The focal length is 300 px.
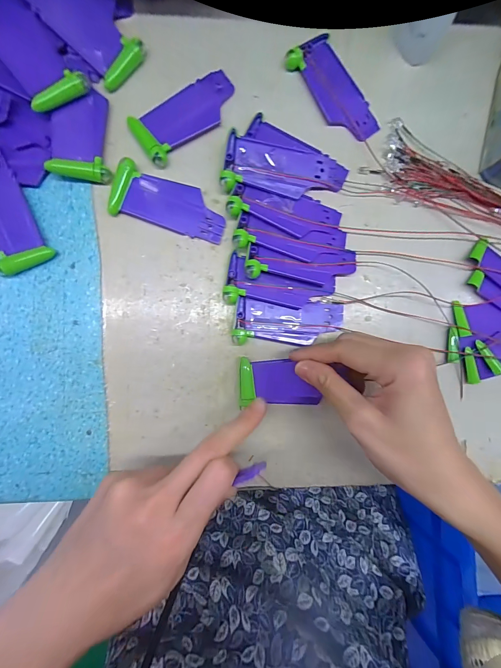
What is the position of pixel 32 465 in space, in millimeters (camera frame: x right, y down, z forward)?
(-167, 101, 231)

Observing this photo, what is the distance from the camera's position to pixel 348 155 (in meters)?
0.254

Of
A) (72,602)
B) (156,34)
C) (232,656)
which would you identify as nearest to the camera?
(72,602)

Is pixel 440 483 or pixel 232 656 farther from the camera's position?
pixel 232 656

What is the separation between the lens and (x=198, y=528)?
6.39 inches

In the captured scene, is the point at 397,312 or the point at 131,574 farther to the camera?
the point at 397,312

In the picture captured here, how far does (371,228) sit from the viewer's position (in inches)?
10.14

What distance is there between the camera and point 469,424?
26.4cm

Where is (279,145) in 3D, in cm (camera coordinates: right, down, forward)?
(2.3, -15.1, 24.1)

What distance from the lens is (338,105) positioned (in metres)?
0.253

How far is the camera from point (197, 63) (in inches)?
9.64

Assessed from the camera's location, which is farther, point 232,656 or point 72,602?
point 232,656

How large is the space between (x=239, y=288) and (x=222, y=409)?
9.9 cm

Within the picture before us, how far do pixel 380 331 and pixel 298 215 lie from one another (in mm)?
120

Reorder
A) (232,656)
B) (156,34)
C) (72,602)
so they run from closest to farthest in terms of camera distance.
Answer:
(72,602), (232,656), (156,34)

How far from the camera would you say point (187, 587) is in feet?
0.883

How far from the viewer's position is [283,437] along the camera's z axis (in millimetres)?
252

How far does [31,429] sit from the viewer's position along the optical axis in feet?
0.757

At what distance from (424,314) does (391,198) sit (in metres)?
0.103

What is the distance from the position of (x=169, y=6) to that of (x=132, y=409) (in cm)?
33.1

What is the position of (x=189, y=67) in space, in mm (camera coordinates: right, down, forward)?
(-49, -216, 245)

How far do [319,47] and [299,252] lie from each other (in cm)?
17.0
